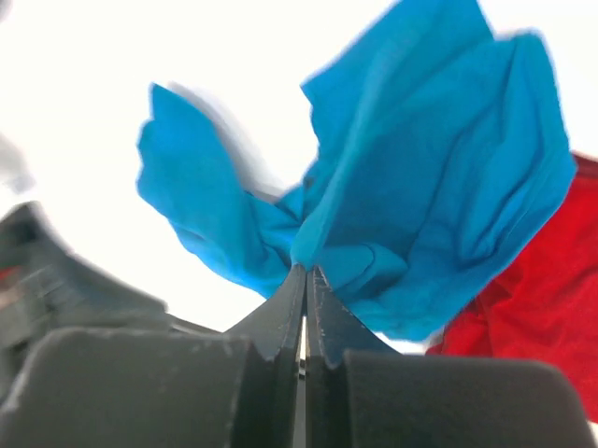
Which is the closer of the two, pixel x=102, y=170 or pixel x=517, y=120? Use a full sentence.
Answer: Pixel x=102, y=170 and pixel x=517, y=120 differ in depth, and the closer of them is pixel x=517, y=120.
Would you say pixel x=61, y=282 is behind pixel x=346, y=78, depth-wise, from the camera's view? Write 1 for yes and 0 for no.
Answer: 0
How far off is pixel x=99, y=286 from whoever took this picture? A rough figure will do. Use a full sentence.
Answer: The distance between the camera and pixel x=99, y=286 comes out to 234mm.
Camera-to-pixel x=408, y=151 range? A rough figure will do. Tell me briefly.
Answer: The camera is separated from pixel x=408, y=151 by 339mm.
So how far away from us is pixel x=135, y=286 in this picture? A rough figure will do. Tell me briefly.
Answer: In camera coordinates, pixel x=135, y=286 has a depth of 502mm.
